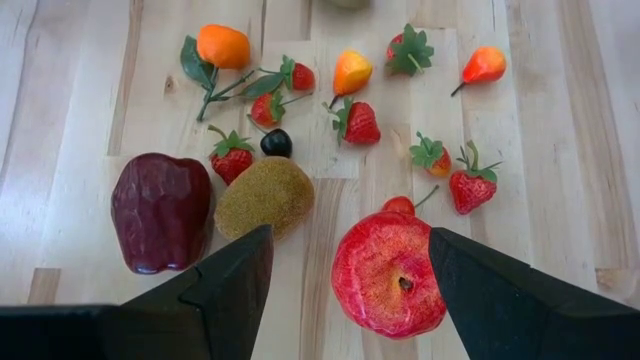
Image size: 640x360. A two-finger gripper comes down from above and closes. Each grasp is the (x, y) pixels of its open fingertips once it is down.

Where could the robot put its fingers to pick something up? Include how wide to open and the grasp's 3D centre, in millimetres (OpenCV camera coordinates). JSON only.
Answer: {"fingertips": [[197, 56], [264, 58]], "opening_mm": 60, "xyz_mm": [-81, -110, 282]}

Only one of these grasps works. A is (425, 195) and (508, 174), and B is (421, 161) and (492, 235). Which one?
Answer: A

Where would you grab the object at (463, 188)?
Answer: [[452, 159], [485, 219]]

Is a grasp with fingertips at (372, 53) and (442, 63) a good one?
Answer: Yes

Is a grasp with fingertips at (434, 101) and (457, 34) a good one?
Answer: No

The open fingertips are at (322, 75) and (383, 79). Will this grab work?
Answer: Yes

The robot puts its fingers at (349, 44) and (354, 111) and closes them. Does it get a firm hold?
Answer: No

